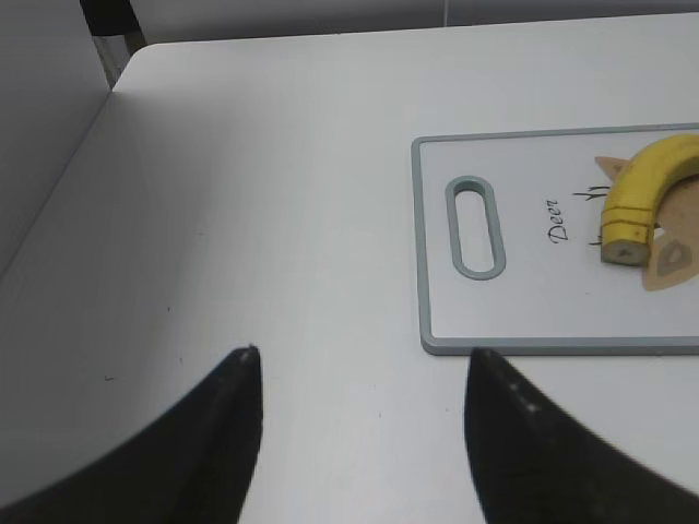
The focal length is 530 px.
**Where along the depth axis is the cutting board near column 437, row 274, counting from the camera? A rough figure will do. If it isn't there, say 'missing'.**
Approx. 41 cm

**Point to the bare table, then give the depth in cm. If it isn't there, say 'missing'.**
column 274, row 197, 49 cm

